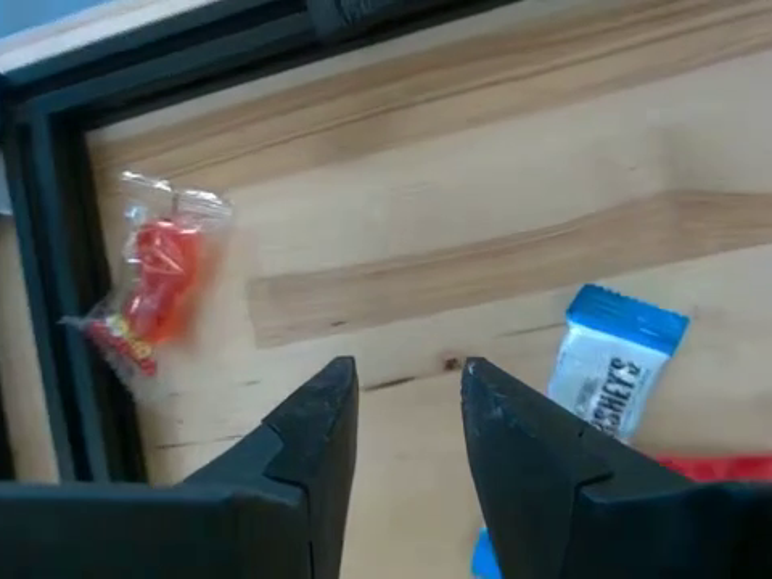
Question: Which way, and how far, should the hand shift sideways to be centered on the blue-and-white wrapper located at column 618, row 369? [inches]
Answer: 2.6 in to the right, more or less.

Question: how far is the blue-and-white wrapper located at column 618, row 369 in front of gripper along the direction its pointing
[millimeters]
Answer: 42 mm in the pointing direction.

